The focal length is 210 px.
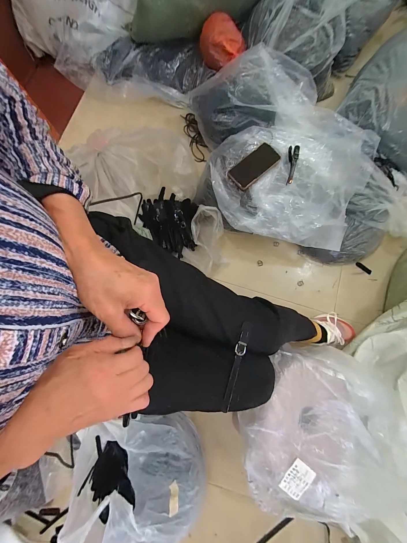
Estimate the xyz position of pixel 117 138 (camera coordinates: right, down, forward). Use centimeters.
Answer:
(-30.8, -47.5, 76.2)

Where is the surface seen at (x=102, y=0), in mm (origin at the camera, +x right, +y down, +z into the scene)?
(-376, -1005, 792)

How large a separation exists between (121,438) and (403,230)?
107.5cm

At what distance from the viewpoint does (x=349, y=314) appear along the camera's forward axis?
765 mm

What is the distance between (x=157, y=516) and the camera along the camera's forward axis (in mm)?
445

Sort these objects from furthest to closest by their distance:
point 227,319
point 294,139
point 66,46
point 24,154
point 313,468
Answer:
1. point 66,46
2. point 294,139
3. point 313,468
4. point 227,319
5. point 24,154

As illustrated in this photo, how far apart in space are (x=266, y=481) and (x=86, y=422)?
0.523m

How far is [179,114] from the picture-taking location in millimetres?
884

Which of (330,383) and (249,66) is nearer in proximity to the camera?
(330,383)

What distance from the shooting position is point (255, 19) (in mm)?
1015

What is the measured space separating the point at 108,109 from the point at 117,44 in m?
0.230

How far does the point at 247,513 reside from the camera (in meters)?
0.624

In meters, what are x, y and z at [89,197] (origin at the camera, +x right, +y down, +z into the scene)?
(-0.133, -0.086, 0.249)

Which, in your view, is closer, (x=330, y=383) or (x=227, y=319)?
(x=227, y=319)

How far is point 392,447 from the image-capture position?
0.526 metres

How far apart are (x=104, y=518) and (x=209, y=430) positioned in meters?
0.313

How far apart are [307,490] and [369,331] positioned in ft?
1.528

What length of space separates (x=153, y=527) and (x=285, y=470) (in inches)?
11.65

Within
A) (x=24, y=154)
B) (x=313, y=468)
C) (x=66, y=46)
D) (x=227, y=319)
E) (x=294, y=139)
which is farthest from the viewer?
(x=66, y=46)

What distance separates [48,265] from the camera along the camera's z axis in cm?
15.7

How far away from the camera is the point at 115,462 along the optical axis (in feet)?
1.862

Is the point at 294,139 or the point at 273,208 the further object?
the point at 294,139

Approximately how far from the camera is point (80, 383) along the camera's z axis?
0.569ft
